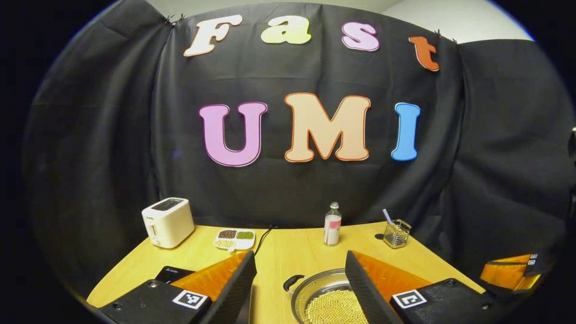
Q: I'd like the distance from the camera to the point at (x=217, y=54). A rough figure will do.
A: Roughly 71cm from the viewpoint.
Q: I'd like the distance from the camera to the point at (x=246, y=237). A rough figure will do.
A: Roughly 64cm from the viewpoint.
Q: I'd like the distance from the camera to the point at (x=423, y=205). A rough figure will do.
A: Roughly 75cm from the viewpoint.
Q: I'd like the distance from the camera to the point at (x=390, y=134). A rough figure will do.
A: Roughly 71cm from the viewpoint.
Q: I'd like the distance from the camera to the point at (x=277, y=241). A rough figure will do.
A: Roughly 65cm from the viewpoint.
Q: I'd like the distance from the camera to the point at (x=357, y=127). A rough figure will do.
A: Roughly 71cm from the viewpoint.
